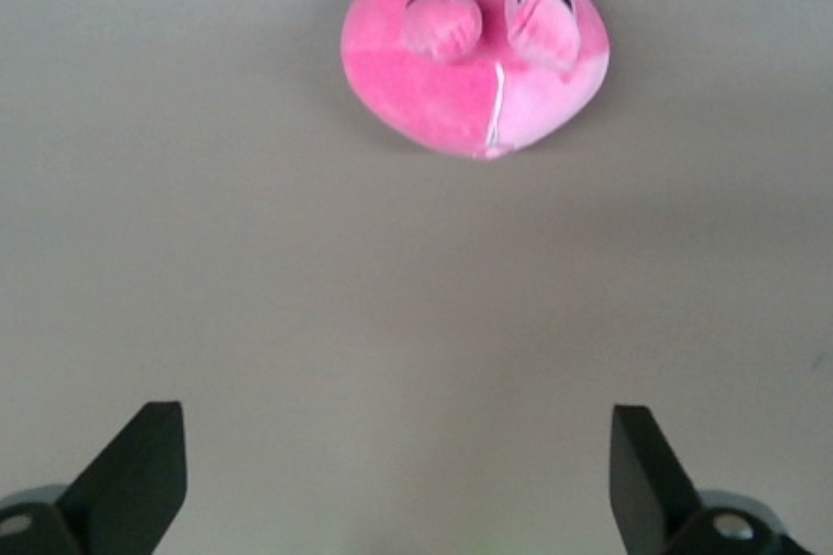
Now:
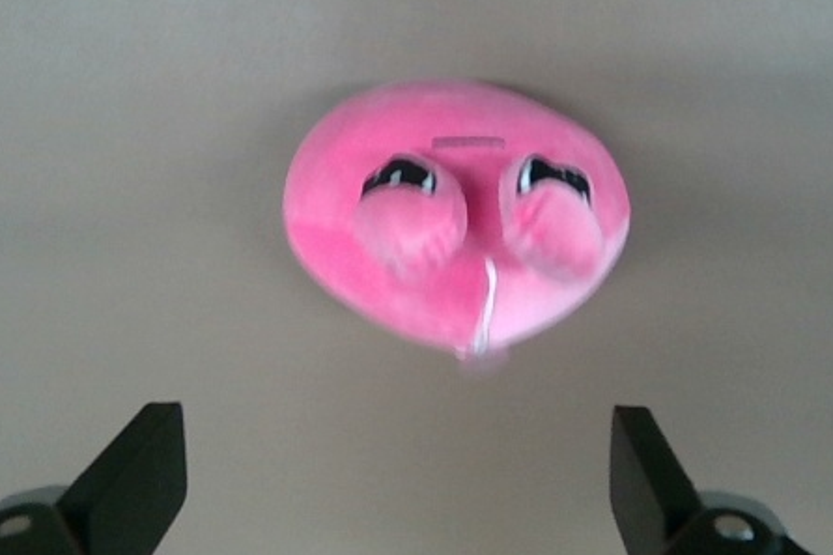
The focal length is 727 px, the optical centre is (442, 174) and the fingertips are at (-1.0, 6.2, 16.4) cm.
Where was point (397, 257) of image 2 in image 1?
[432, 43]
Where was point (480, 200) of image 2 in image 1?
[491, 19]
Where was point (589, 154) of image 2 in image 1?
out of view
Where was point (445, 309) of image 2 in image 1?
[466, 109]
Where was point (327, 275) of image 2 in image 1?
[375, 95]
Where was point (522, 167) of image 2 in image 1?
out of view
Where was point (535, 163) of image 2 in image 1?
out of view
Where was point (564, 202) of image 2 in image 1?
[552, 4]
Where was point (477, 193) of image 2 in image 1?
[489, 13]
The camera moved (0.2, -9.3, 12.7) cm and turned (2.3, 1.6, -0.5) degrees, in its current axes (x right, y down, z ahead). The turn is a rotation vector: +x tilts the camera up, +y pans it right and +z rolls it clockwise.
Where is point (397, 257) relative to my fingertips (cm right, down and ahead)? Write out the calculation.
In image 1: (432, 43)
Lens distortion: small
Without the rotation = (432, 43) rotated by (-2.3, -1.6, 0.5) degrees = (413, 73)
Parallax in y = 73 - 257 = -184 px
Pixels from centre = 73 - 174 = -101 px
Depth = (focal length × move down - pixels from centre × move ahead) / parallax = (727 × (-9.3) - (-101) × 12.7) / (-184) = (-6761.1 - (-1282.7)) / (-184) = -5478.4 / (-184) = 29.8 cm
Right of the camera = (x - centre x) × depth / focal length = (397 - 442) × 29.8 / 727 = -1.8 cm
Down from the camera = (y - centre y) × depth / focal length = (257 - 174) × 29.8 / 727 = 3.4 cm
From the fingertips = (right, down, depth) - fingertips = (-1.8, 3.4, 29.8) - (-1.0, 6.2, 16.4) = (-0.8, -2.8, 13.4) cm
Between the fingers? no
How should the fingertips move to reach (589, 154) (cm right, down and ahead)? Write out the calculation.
In image 1: out of view, so can't triangulate
Depth ≈ 38.7 cm
Right of the camera = (x - centre x) × depth / focal length = (589 - 442) × 38.7 / 727 = 7.8 cm
Down from the camera = (y - centre y) × depth / focal length = (154 - 174) × 38.7 / 727 = -1.1 cm
From the fingertips = (right, down, depth) - fingertips = (7.8, -1.1, 38.7) - (-1.0, 6.2, 16.4) = (8.8, -7.3, 22.3) cm
Between the fingers? no
